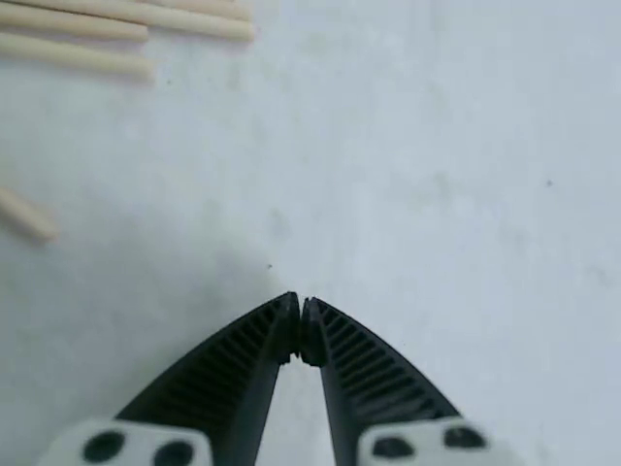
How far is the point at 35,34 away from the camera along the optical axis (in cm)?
14.4

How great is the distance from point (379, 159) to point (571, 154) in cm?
10.3

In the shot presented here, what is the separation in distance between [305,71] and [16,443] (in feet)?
0.540

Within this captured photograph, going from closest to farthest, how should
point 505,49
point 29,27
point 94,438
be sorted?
point 94,438
point 29,27
point 505,49

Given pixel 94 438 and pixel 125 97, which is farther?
pixel 125 97

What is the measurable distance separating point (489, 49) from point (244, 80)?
11.2 cm

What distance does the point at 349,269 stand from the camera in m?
0.179

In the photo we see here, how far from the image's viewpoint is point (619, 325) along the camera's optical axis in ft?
0.732

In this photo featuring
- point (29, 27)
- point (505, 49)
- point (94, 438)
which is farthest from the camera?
point (505, 49)

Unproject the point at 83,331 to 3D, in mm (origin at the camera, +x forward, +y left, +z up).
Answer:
(149, 75, -35)

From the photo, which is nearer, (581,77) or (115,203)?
(115,203)

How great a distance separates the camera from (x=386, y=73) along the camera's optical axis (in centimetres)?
18.4

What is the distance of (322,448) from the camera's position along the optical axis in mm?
175

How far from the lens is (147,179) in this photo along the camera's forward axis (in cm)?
15.5

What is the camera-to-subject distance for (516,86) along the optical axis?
20.3 cm

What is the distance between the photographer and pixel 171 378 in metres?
0.094

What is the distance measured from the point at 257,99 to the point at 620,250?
0.196m

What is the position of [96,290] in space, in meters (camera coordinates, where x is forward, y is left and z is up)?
(0.150, 0.071, -0.022)

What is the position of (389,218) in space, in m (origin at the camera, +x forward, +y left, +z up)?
(0.185, -0.035, 0.003)

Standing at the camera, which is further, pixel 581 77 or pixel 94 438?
pixel 581 77

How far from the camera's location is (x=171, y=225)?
157 millimetres

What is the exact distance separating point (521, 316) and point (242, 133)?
15.0cm

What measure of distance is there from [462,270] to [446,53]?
94mm
